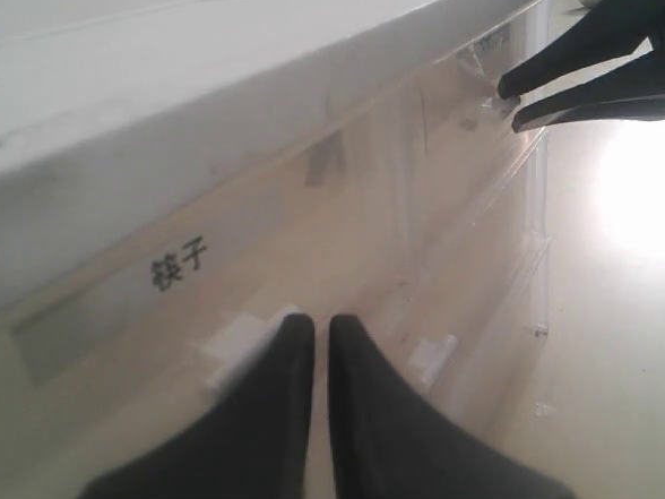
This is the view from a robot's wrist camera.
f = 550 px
The spot at (294, 362) has a depth from the camera of 3.7 inches.
In camera coordinates, the spot at (372, 453) has a depth of 2.6 inches.
From the lens, the spot at (404, 450) is about 2.6 inches away.
Ranking the spot at (252, 453) and the spot at (336, 355) by depth, the farther comes out as the spot at (336, 355).
The distance between the camera and the spot at (223, 413) comes out to 3.0 inches.
